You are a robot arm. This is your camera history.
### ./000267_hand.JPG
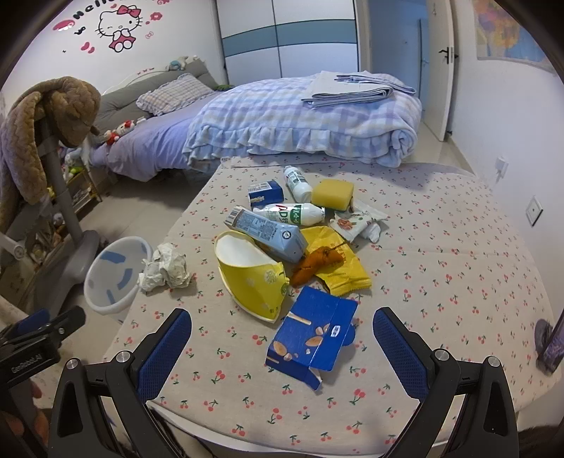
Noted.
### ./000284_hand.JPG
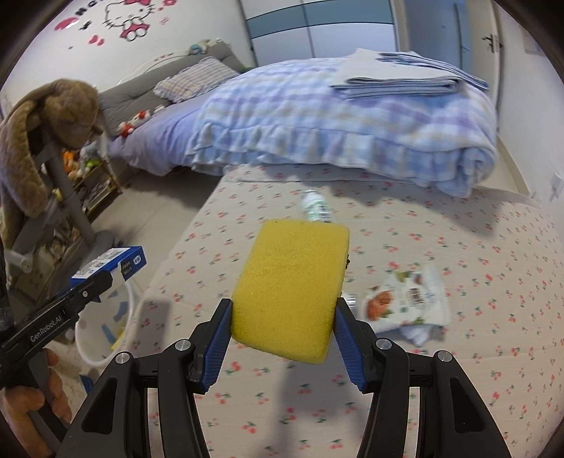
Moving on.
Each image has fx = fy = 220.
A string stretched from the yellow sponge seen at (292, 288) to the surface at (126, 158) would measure 148.3 centimeters.
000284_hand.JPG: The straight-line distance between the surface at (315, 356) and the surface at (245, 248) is 21.7 centimeters.
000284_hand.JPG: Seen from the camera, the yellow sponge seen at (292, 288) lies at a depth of 11.8 centimeters.
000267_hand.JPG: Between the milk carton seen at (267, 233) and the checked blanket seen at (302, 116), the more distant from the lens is the checked blanket.
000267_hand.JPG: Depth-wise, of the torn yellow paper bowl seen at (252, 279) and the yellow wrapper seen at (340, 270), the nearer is the torn yellow paper bowl.
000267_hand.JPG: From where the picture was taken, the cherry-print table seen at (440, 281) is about 25.4 centimeters away.
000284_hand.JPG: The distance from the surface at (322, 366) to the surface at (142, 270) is 82.7 centimeters.
